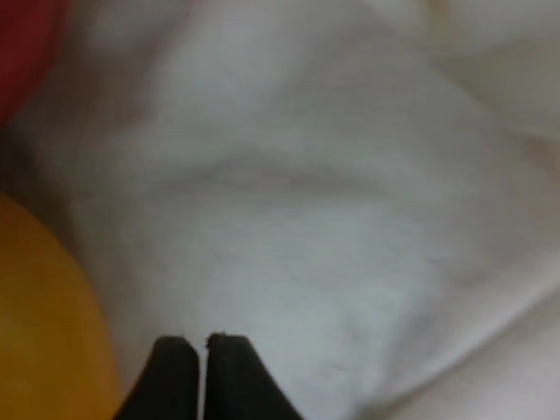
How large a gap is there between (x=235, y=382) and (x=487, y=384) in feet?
0.341

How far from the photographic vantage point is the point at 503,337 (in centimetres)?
18.8

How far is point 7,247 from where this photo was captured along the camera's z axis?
148 mm

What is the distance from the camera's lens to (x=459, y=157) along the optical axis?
0.188 m

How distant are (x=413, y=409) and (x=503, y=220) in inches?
1.93

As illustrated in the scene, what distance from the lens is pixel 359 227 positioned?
189 millimetres

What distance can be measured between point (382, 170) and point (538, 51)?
0.151 feet

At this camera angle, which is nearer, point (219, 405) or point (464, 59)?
point (219, 405)

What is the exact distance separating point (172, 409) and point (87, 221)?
108 mm

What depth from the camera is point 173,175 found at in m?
0.190

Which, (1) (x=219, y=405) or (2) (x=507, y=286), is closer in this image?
(1) (x=219, y=405)

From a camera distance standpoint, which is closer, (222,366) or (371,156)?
(222,366)

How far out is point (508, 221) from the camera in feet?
0.621

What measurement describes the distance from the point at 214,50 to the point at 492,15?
2.62 inches

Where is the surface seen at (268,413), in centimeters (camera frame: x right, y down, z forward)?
(-0.1, 2.4, 9.1)

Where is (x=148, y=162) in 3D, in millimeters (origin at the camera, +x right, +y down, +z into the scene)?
(-33, -12, 190)

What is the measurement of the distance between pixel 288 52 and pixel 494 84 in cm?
5.0

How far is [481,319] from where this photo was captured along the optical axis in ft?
0.617

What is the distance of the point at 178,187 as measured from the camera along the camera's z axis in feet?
0.623

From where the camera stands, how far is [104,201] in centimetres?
19.0

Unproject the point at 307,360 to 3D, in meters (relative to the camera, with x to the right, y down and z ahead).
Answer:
(0.006, 0.037, 0.190)
